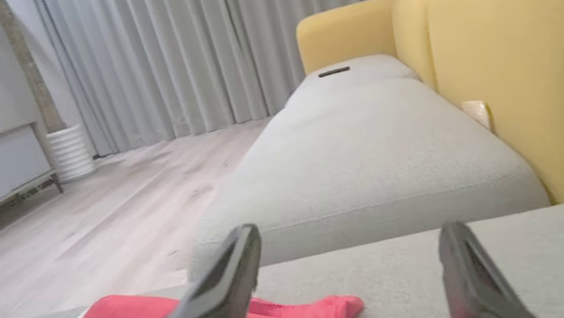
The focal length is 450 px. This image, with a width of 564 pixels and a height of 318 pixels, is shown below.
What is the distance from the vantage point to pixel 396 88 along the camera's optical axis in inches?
52.14

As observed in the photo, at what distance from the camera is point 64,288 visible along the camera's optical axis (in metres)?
1.555

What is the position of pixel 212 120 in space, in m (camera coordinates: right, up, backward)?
(-0.584, 0.321, -3.998)

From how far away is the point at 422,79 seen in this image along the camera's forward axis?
5.647 ft

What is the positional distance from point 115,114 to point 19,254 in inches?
85.77

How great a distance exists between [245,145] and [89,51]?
6.015 feet

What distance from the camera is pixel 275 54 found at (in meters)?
3.773

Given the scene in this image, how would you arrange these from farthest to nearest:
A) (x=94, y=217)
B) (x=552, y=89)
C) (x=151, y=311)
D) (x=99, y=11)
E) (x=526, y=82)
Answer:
(x=99, y=11)
(x=94, y=217)
(x=526, y=82)
(x=552, y=89)
(x=151, y=311)

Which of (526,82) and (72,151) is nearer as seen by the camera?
(526,82)

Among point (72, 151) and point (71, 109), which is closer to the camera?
point (72, 151)

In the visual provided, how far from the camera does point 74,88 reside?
4079mm

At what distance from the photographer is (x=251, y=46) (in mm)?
3790

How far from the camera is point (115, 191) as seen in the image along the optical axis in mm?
2707

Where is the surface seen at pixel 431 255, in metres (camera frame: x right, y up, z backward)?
(0.134, -0.086, -0.381)

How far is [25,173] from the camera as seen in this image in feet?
9.411

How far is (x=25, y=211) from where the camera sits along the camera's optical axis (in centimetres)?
288.3

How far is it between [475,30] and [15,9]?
366.1 cm

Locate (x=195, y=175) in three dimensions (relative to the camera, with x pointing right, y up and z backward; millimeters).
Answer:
(-472, -98, -2560)

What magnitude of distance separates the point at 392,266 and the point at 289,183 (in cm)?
37.8

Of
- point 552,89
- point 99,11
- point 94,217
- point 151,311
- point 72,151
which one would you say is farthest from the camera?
point 99,11

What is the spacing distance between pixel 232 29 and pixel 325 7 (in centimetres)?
76.6

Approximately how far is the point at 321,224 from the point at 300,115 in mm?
691

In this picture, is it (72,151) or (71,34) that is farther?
(71,34)
